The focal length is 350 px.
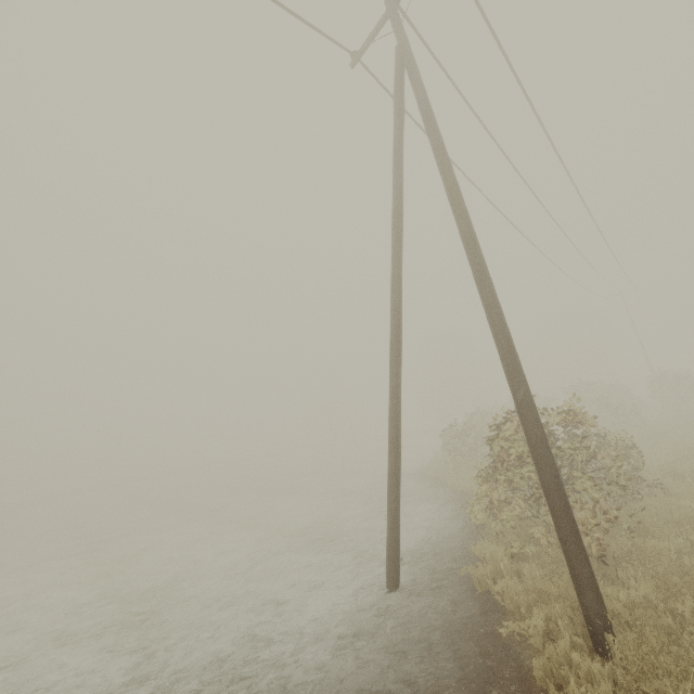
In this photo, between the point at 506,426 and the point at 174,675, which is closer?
the point at 174,675

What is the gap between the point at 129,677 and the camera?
19.2 ft

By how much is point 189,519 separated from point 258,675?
57.6ft

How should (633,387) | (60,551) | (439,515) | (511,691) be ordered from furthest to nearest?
(633,387) > (60,551) > (439,515) > (511,691)

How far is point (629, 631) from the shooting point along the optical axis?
4.05 m

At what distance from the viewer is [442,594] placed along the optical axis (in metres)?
6.52

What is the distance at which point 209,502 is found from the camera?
2617cm

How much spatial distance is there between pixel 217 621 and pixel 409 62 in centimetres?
1209

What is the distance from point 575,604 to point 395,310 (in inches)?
214

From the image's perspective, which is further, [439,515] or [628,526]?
[439,515]

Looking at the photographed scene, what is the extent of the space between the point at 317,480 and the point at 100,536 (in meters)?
13.6

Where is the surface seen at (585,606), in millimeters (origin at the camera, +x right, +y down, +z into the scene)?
(3073, 3353, 4480)

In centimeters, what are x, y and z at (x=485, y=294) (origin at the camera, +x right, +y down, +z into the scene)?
(224, -85, 561)

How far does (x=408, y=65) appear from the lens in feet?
22.9

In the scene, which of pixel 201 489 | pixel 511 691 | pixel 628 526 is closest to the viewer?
pixel 511 691

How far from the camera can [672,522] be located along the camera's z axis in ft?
23.1

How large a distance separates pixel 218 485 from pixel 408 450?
2121cm

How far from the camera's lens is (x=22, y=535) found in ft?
82.4

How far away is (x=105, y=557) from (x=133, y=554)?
1.42m

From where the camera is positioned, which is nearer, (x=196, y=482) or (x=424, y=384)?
(x=196, y=482)

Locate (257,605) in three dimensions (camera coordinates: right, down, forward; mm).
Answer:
(-1962, 5671, 7609)
